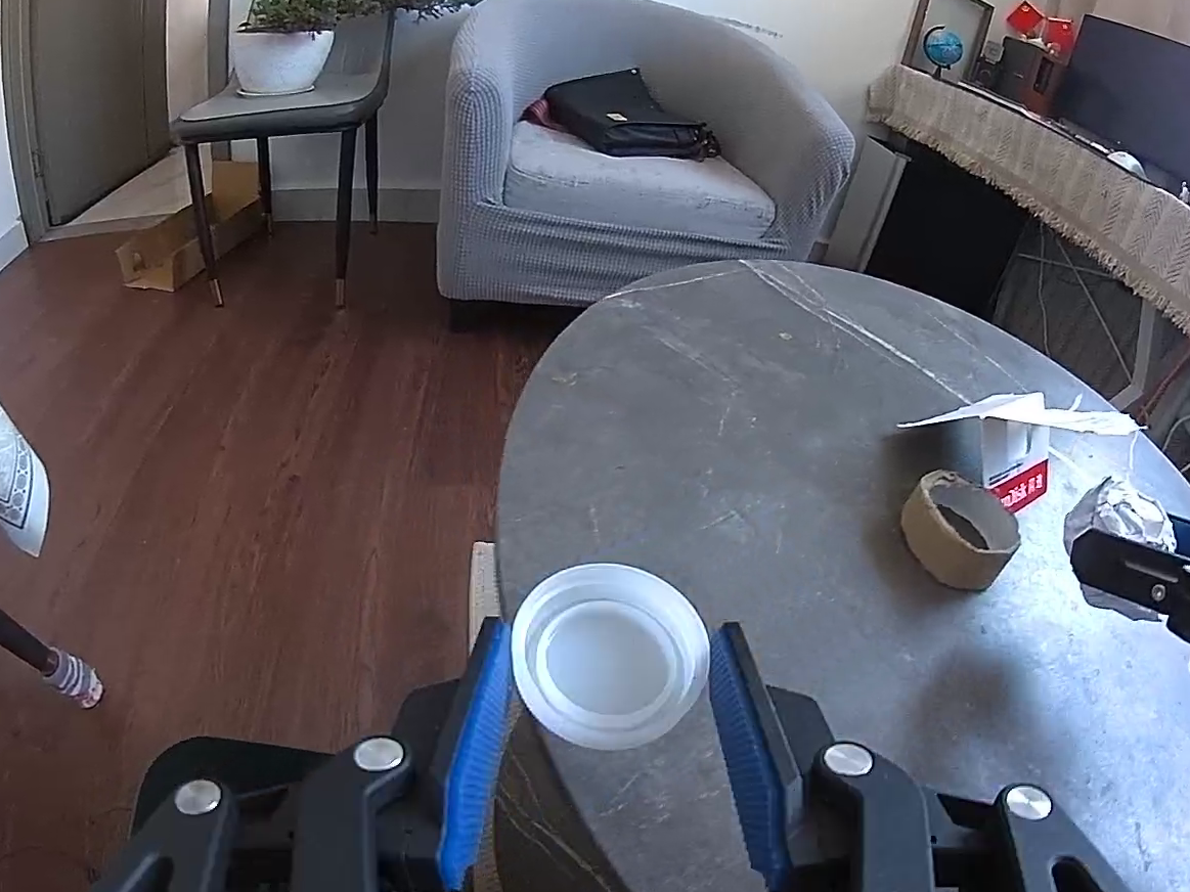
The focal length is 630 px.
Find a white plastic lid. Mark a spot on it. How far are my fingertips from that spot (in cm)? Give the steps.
Where the fingertips would meet: pixel (608, 642), depth ≈ 13.1 cm
White plastic lid: pixel (612, 652), depth ≈ 12.6 cm
Ahead = object depth - fingertip depth = 12.6 - 13.1 = -0.5 cm
Right of the fingertips ≈ 0.1 cm
Down from the fingertips ≈ 0.1 cm
Distance = √(ahead² + right² + down²) = √((-0.5)² + 0.1² + 0.1²) = 0.5 cm
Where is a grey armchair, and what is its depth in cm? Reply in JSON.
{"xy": [543, 218], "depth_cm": 96.5}
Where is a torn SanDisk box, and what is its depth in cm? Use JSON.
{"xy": [1015, 426], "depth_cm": 24.1}
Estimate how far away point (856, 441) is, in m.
0.262
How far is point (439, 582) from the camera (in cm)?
77.5
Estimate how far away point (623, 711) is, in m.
0.122
